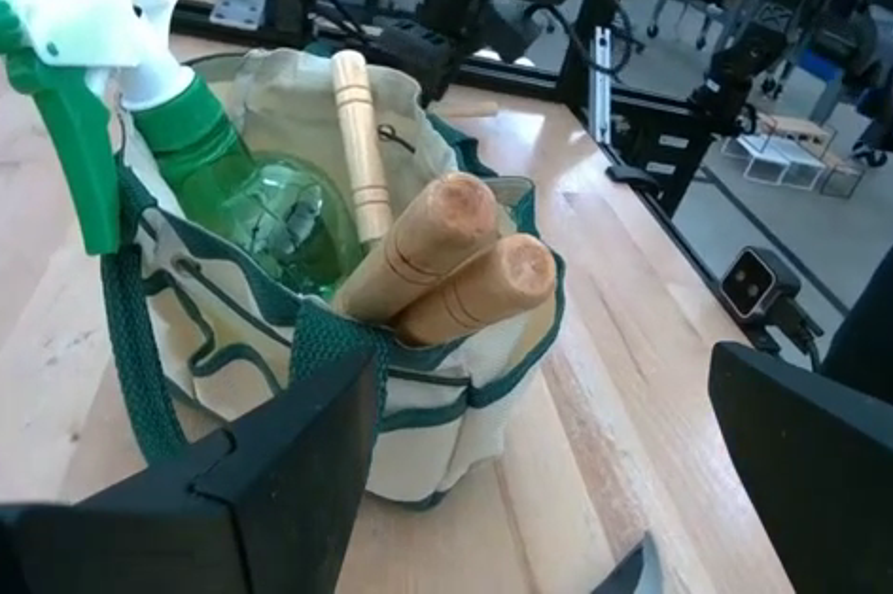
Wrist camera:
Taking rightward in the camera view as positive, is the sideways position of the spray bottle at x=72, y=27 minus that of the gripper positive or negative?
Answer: negative
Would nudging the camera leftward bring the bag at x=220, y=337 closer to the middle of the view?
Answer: yes
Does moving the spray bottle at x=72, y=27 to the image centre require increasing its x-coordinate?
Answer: yes
